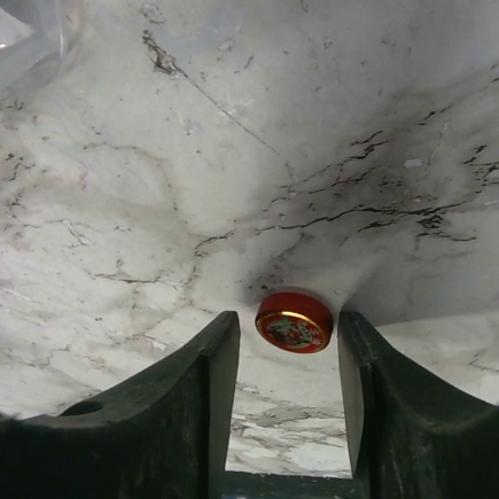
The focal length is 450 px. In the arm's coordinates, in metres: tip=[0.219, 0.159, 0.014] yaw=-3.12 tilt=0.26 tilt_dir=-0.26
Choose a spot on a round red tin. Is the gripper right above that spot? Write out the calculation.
Round red tin: pixel (294, 324)
Spot straight below the gripper: (288, 319)
Offset right in the image ≈ 0.003 m
Offset up in the image ≈ 0.002 m
Image right, in the arm's axes = (cos(yaw), sin(yaw)) = (cos(-3.12), sin(-3.12)) = (-1.000, -0.022)
Image up, in the arm's axes = (-sin(yaw), cos(yaw)) = (0.022, -1.000)
Move = offset right · image right + offset up · image up = 0.003 · (-1.000, -0.022) + 0.002 · (0.022, -1.000) = (-0.003, -0.002) m
Target = tip + move = (0.219, 0.159) + (-0.003, -0.002) = (0.216, 0.157) m
Distance to move = √((-0.003)² + (-0.002)²) = 0.004 m
Lined up (within 0.02 m)? 0.004 < 0.02, so yes
